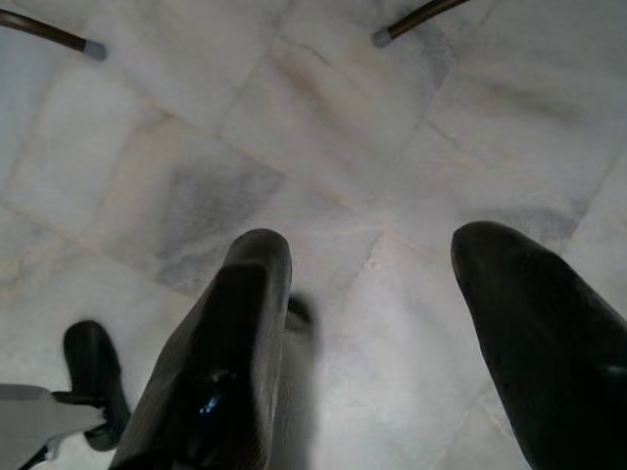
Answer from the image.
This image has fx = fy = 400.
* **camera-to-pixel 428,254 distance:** 654 millimeters
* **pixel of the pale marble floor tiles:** 324,127
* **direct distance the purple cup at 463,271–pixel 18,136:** not in the image
